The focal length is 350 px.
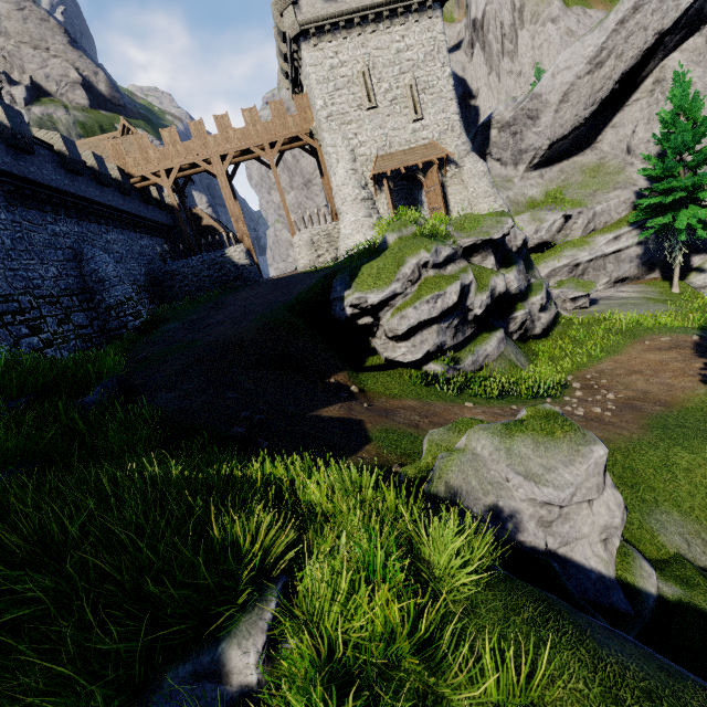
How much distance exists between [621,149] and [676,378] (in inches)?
963

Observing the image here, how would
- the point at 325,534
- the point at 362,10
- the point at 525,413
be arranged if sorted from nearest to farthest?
the point at 325,534, the point at 525,413, the point at 362,10

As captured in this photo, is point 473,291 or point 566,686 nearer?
point 566,686

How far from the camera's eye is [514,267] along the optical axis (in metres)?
18.0

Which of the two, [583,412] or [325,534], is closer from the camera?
[325,534]

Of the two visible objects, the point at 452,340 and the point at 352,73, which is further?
the point at 352,73

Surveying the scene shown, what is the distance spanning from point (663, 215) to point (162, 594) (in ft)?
108

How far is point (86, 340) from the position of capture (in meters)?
17.7

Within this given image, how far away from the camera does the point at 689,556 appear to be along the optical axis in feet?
23.2

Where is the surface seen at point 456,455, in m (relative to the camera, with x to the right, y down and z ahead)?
(1.88, 1.86, 6.45)

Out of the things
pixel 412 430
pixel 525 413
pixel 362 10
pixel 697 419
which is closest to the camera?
pixel 525 413

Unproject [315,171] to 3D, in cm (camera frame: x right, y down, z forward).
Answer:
(-579, -2763, 5375)

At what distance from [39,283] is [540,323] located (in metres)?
24.7

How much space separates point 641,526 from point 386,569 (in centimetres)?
680

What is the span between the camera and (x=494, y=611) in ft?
11.1

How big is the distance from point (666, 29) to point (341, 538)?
38766 mm

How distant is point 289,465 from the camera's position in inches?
199

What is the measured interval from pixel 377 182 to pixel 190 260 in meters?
15.4

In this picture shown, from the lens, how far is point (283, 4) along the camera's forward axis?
72.7 ft

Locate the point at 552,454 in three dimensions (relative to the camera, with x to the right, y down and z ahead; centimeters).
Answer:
(342, 173, 607)

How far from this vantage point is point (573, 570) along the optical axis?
18.9 ft

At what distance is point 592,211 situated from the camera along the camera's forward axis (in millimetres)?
26891

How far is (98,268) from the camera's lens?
19.4m
